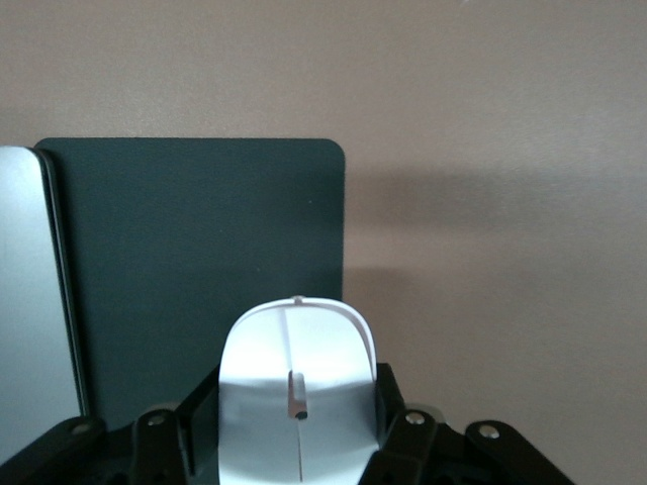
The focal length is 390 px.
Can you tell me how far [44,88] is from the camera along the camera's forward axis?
0.640 ft

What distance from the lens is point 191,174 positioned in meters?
0.203

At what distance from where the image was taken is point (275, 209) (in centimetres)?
20.7

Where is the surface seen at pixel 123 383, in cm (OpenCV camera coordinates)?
(-11.6, 7.8, 22.3)

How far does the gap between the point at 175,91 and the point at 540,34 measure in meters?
0.186

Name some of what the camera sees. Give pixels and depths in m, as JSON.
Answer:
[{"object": "white mouse", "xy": [299, 384], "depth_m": 0.122}]

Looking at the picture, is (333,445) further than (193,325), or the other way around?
(193,325)

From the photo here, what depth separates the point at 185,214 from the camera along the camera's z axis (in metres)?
0.206

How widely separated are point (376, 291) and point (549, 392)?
123mm

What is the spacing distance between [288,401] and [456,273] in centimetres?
13.1

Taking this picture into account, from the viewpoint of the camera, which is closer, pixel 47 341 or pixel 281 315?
pixel 281 315

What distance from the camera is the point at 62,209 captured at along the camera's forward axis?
0.669 ft

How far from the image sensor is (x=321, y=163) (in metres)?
0.204

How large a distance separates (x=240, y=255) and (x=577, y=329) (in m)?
0.198

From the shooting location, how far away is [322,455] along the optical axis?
123 mm

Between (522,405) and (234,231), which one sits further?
(522,405)

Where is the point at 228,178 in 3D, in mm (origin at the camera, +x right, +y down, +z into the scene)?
(-51, -36, 204)

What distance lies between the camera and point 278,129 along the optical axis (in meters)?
0.201
